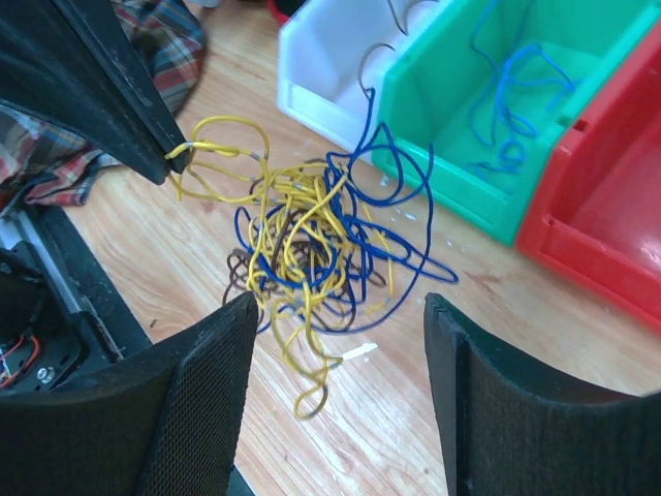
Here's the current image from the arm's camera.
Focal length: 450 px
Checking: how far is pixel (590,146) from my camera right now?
I'd estimate 22.5 cm.
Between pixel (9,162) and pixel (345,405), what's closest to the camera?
The closer one is pixel (345,405).
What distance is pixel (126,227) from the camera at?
It's roughly 46.2 cm from the lens.
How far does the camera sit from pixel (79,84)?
About 11.4 cm from the camera.
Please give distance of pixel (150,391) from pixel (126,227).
About 43.0 cm, straight-line.
